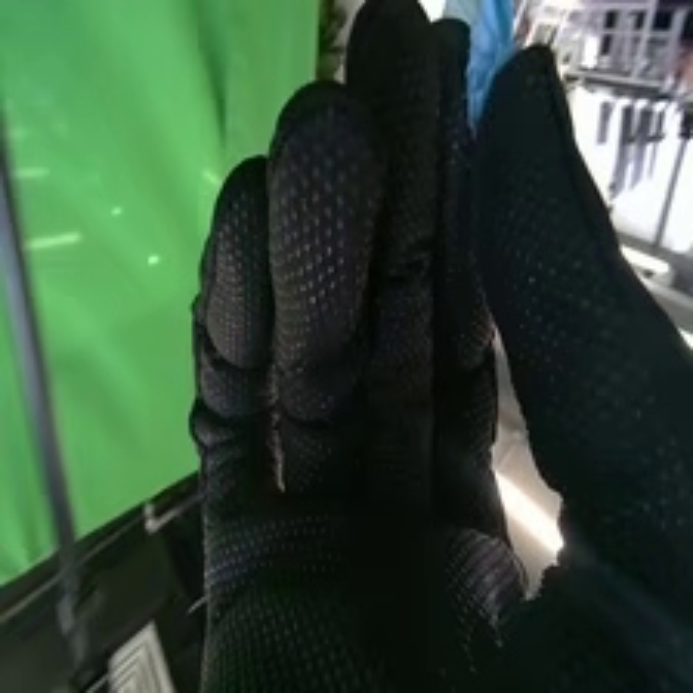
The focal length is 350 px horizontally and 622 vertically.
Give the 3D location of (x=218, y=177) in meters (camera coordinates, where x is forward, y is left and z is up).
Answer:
(1.175, 0.444, 0.315)

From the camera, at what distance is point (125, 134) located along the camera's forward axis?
1.01 m

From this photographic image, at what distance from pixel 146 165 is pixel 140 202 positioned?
0.220 ft

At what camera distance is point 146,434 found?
48.48 inches

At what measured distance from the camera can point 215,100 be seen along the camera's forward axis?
1119 mm

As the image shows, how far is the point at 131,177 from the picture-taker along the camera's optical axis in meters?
1.04

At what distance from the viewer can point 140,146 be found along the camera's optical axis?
103.4 cm

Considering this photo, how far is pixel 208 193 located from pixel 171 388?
416 millimetres

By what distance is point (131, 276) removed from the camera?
3.598ft

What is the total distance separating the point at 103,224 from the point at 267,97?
56.0cm

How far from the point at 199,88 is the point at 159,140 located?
6.04 inches

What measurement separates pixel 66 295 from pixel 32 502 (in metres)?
0.38

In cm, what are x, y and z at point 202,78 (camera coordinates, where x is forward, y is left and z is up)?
(108.8, 46.1, 46.7)

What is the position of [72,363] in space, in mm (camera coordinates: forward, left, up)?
(1048, 839, -33)

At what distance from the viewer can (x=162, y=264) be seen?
3.737ft

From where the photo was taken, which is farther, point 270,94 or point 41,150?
point 270,94

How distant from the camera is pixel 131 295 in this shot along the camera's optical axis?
1.11 metres

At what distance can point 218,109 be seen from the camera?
1132 mm

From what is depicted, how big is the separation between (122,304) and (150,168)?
25.9cm

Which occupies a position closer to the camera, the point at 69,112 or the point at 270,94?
the point at 69,112

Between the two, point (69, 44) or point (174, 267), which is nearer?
point (69, 44)
